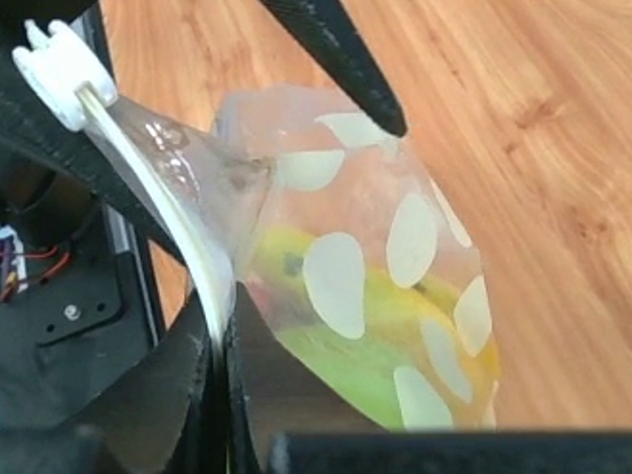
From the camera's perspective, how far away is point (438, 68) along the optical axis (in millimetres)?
548

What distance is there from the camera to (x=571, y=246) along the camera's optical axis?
0.46m

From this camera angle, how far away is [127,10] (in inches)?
26.08

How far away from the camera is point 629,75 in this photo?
0.51 meters

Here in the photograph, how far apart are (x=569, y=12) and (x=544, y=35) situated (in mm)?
26

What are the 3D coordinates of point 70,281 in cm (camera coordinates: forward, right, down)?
(52.7, -17.9, 3.2)

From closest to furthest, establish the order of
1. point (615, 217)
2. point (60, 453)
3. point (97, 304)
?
1. point (60, 453)
2. point (615, 217)
3. point (97, 304)

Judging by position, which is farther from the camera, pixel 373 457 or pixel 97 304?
pixel 97 304

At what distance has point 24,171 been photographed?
1.462ft

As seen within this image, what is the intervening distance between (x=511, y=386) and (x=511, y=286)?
61 mm

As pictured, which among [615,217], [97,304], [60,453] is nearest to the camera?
[60,453]

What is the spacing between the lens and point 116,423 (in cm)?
7.8

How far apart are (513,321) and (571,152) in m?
0.12

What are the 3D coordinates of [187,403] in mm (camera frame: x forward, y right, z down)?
(87, -15, 19)

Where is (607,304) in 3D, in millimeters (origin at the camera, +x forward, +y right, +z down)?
(444, 164, 37)

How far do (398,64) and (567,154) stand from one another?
0.462 feet

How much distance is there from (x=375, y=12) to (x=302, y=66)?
0.238 feet

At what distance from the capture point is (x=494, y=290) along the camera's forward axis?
46.3 cm

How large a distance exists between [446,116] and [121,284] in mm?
257

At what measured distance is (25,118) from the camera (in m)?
0.12

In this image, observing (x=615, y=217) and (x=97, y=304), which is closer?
(x=615, y=217)

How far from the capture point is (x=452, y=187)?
1.644 ft
